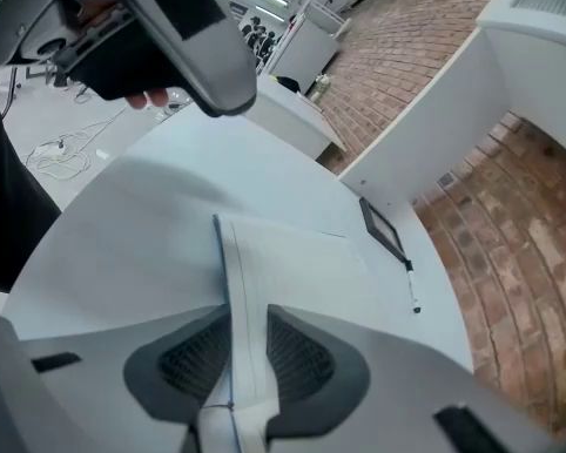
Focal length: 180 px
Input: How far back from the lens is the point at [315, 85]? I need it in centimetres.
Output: 172.3
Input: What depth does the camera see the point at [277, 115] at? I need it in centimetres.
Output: 80.9
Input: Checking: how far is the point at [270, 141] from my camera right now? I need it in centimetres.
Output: 33.2
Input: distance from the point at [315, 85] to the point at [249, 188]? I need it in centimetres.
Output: 221.4
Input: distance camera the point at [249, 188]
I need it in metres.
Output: 0.211
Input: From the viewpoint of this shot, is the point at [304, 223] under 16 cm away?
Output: no
